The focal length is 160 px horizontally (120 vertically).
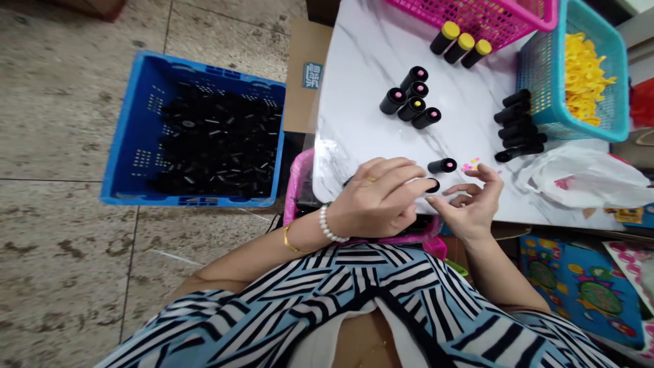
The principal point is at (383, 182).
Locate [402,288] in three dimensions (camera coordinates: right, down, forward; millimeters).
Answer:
(22, 164, 193)

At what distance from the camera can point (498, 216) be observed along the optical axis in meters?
0.376

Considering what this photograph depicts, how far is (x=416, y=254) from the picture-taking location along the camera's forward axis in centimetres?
25.9

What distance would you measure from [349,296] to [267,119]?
836 mm

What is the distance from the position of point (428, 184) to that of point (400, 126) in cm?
17.2

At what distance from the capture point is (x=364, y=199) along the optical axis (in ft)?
0.540

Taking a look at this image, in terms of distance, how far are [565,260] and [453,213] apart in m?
0.908

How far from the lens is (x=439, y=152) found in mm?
307

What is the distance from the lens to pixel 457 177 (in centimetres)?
32.1

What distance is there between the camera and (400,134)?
0.908 feet

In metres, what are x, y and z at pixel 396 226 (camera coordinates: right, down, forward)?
(0.016, 0.070, 0.197)

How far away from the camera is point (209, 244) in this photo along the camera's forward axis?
2.593 feet

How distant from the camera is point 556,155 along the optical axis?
0.333 m

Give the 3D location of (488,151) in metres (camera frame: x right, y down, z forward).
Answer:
(0.225, -0.089, 0.353)

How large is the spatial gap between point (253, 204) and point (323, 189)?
484 millimetres

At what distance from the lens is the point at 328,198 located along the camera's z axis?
0.782 ft
